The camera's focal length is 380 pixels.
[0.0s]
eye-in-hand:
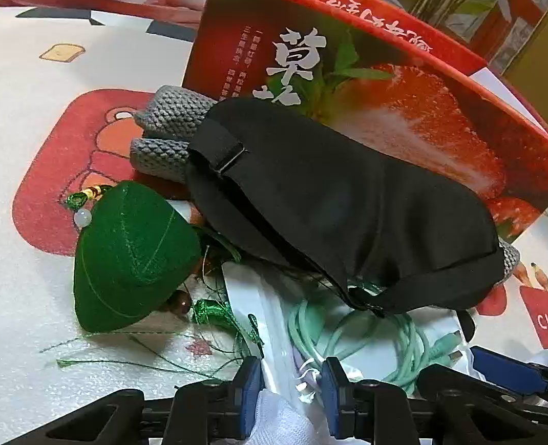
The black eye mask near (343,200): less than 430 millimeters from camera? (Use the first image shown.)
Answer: yes
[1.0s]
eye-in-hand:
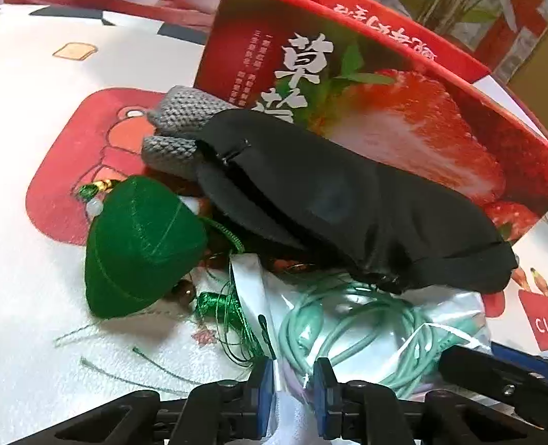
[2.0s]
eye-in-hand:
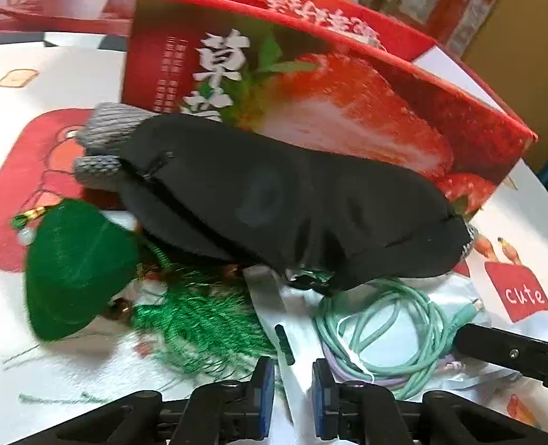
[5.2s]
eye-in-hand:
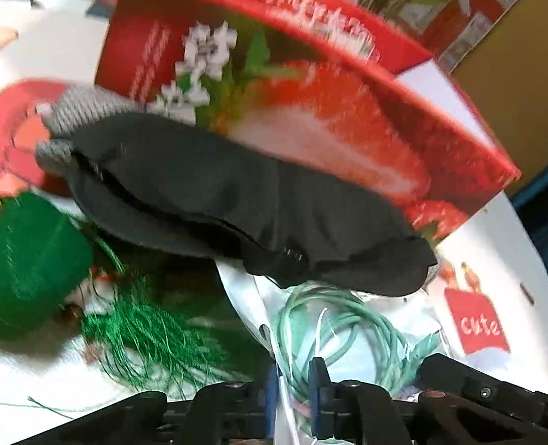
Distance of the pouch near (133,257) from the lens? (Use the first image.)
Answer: 132 millimeters
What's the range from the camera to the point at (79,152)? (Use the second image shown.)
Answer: 237 millimeters
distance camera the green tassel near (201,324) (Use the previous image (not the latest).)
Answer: 188 millimeters
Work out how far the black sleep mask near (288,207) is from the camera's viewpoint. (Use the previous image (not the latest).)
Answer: 217 millimeters
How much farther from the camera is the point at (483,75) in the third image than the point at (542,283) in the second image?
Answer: 322 millimeters
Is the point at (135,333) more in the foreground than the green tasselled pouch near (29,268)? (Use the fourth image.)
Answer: no
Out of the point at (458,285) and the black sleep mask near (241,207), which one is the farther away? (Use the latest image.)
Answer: the point at (458,285)
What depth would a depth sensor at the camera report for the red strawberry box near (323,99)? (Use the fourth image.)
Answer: 223 millimeters
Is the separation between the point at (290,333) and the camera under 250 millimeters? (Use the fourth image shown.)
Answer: yes
